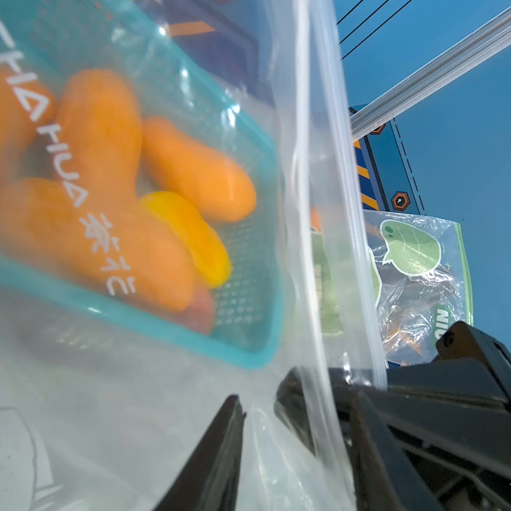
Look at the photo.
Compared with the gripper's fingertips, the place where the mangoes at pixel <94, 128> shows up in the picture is higher.
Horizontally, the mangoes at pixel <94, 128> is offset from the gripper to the left.
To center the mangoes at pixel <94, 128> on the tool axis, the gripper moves 18 cm to the left and 5 cm up.
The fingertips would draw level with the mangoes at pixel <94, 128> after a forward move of 22 cm.
